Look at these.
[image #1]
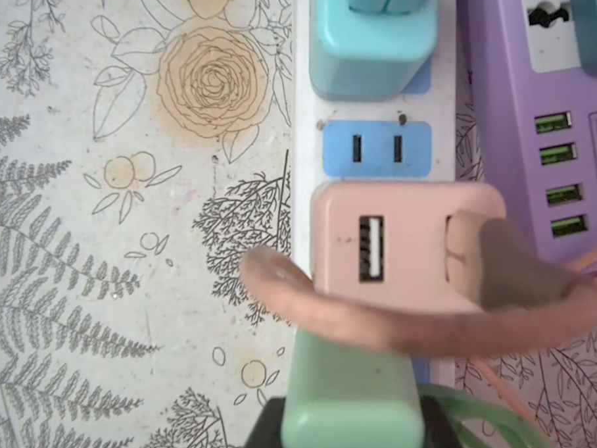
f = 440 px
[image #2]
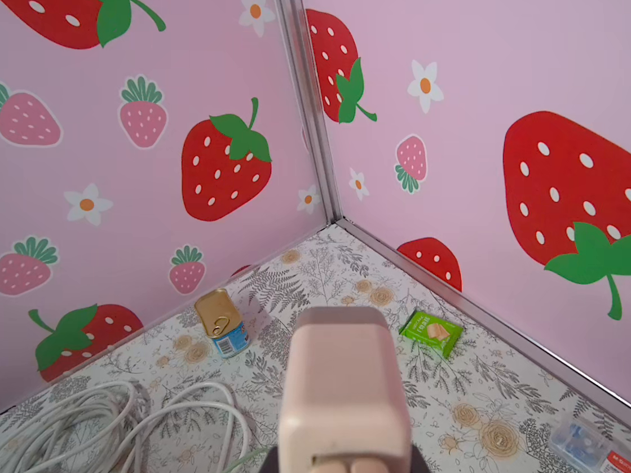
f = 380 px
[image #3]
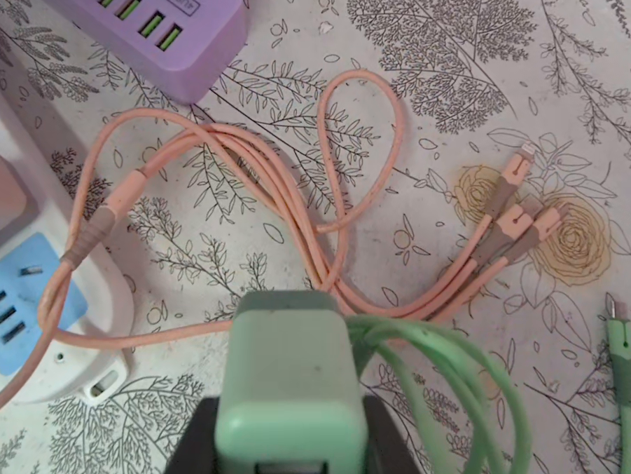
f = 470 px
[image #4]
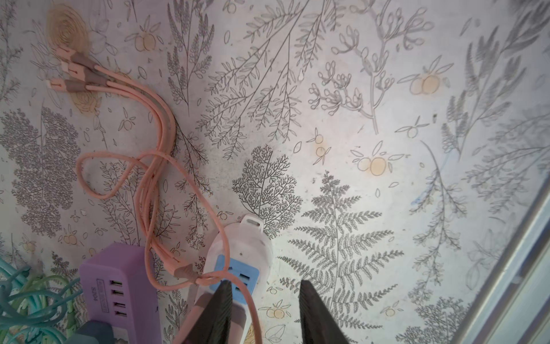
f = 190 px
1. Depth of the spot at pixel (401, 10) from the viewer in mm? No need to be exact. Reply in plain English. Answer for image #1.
Relative to the camera, the spot at pixel (401, 10) sits at a depth of 94 millimetres.
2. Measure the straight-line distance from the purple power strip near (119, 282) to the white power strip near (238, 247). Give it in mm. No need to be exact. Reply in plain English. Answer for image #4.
A straight line from the purple power strip near (119, 282) to the white power strip near (238, 247) would be 118 millimetres long.
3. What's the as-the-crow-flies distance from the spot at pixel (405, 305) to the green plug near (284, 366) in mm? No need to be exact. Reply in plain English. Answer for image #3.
Going straight from the spot at pixel (405, 305) to the green plug near (284, 366) covers 125 millimetres.
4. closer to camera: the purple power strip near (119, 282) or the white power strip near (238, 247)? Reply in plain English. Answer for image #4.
Weighing the purple power strip near (119, 282) against the white power strip near (238, 247) for camera distance, the nearer is the white power strip.
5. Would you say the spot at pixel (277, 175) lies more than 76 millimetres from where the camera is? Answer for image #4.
Yes.
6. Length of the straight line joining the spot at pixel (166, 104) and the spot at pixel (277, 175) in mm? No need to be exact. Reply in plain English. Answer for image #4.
In the real scene, the spot at pixel (166, 104) and the spot at pixel (277, 175) are separated by 105 millimetres, point to point.
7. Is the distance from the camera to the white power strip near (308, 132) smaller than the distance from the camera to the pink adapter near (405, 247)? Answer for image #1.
No.
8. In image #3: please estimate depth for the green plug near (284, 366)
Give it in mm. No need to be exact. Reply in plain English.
Measured from the camera, the green plug near (284, 366) is 91 millimetres away.
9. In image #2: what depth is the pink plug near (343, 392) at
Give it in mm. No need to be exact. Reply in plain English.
The pink plug near (343, 392) appears at a camera distance of 72 millimetres.
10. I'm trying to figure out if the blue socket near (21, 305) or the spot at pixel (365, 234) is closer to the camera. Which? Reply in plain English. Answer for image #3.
Between the spot at pixel (365, 234) and the blue socket near (21, 305), the nearer to the camera turns out to be the blue socket near (21, 305).
